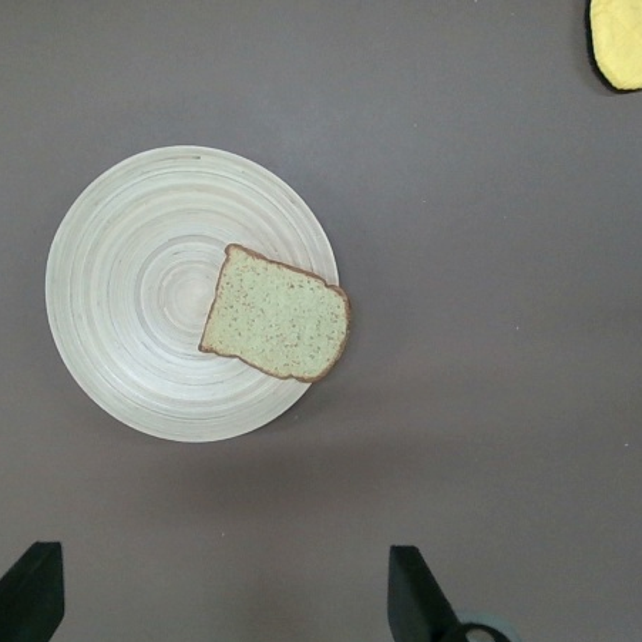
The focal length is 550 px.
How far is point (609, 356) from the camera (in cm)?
58.1
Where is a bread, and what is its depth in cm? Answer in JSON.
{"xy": [276, 315], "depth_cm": 54.5}
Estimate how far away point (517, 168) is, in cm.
55.3
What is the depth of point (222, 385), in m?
0.587
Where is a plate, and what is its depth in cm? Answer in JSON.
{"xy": [131, 306], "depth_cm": 58.5}
